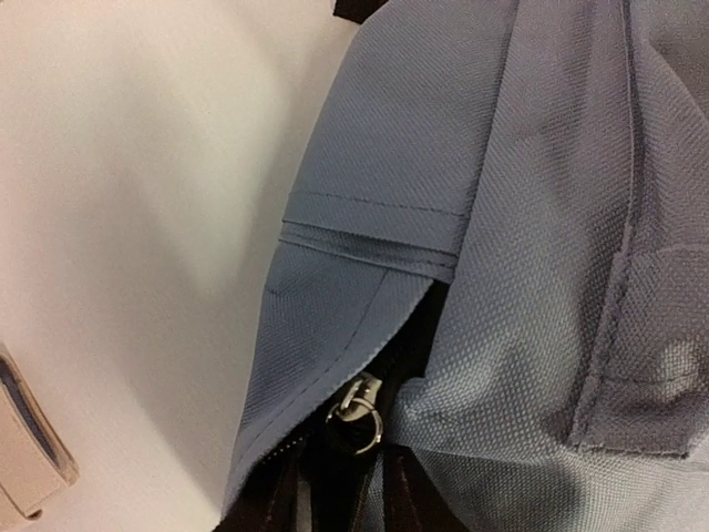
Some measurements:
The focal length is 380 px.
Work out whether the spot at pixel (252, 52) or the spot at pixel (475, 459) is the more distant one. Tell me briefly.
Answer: The spot at pixel (252, 52) is more distant.
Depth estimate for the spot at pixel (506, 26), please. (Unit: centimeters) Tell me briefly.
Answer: 9.8 centimetres from the camera.
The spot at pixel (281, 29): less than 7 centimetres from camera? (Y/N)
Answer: N.
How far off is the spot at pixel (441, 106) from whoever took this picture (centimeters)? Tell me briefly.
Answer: 10.0 centimetres or so.
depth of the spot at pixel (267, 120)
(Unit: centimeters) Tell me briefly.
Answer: Roughly 16.4 centimetres.
